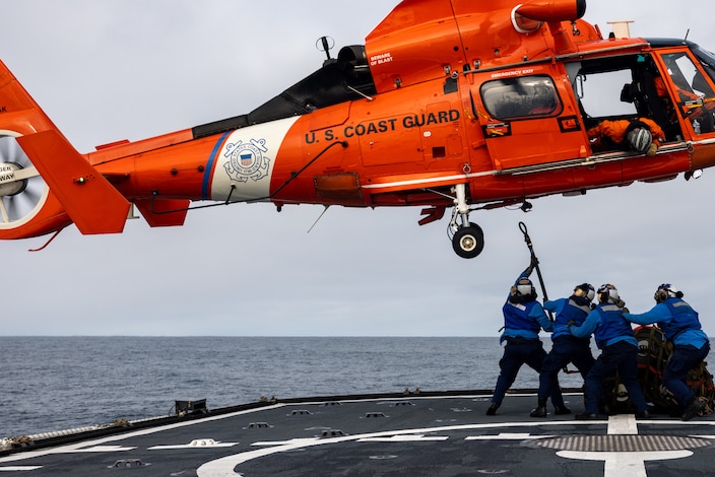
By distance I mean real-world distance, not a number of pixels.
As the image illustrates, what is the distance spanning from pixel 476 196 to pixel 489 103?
1.61 metres

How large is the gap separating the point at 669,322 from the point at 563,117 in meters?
4.16

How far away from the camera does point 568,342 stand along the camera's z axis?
43.8ft

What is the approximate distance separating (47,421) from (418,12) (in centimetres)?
3386

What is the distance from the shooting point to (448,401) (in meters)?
17.0

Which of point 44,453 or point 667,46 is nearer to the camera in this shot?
point 44,453

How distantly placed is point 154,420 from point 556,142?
7.86 metres

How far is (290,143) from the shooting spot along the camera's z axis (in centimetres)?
1594

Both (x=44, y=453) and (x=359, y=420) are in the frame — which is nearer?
(x=44, y=453)

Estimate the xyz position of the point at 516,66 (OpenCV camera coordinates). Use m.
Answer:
(2.67, -2.89, 15.12)

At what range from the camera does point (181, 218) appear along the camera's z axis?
1670 cm

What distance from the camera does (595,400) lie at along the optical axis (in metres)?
12.7

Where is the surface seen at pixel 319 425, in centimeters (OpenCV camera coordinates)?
(-54, 269, 1318)

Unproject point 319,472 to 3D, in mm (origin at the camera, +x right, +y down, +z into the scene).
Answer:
(-343, 2137, 8374)

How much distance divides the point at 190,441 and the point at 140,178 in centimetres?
619

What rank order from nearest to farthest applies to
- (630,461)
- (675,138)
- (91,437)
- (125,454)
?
(630,461), (125,454), (91,437), (675,138)

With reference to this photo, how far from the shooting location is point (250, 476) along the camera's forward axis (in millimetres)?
8106

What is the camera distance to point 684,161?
15263mm

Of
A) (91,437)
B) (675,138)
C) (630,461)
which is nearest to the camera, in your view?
(630,461)

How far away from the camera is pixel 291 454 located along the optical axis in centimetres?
975

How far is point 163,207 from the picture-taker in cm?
1667

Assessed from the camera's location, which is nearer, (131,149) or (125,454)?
(125,454)

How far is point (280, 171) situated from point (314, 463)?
25.7ft
